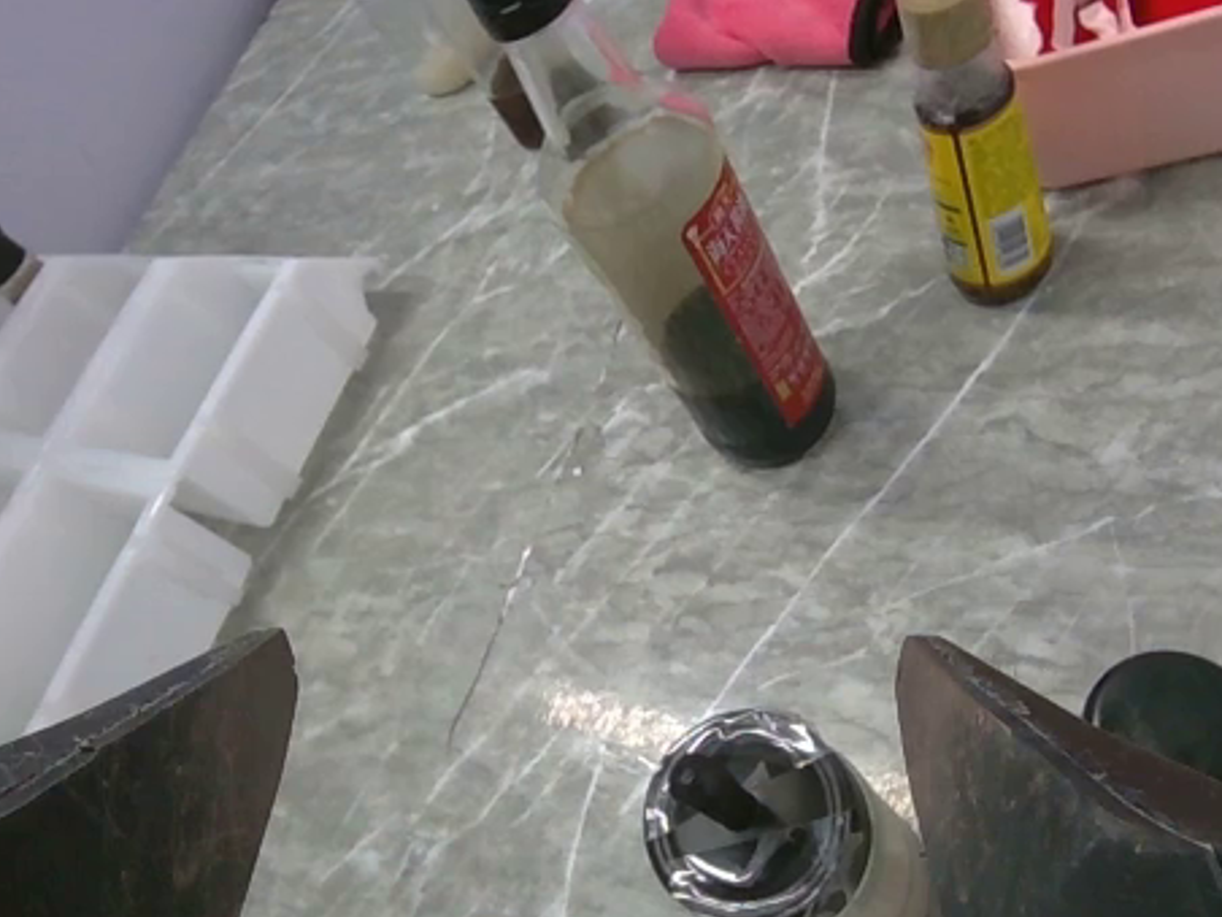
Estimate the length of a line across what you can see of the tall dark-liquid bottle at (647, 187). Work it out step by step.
Actual span ≈ 5.8 cm
Endpoints: (570, 237), (716, 144)
Span in the image = sqrt((716 - 570)^2 + (237 - 144)^2) = 173 px
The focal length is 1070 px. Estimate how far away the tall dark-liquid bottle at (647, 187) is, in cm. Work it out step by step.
Depth = focal length * actual span / span in the image = 1070 * 5.8 / 173 = 35.9 cm
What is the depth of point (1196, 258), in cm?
43.9
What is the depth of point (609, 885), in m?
0.425
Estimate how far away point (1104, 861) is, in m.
0.083
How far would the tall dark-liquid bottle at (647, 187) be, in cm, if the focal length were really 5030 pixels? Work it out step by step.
Depth = focal length * actual span / span in the image = 5030 * 5.8 / 173 = 168.6 cm
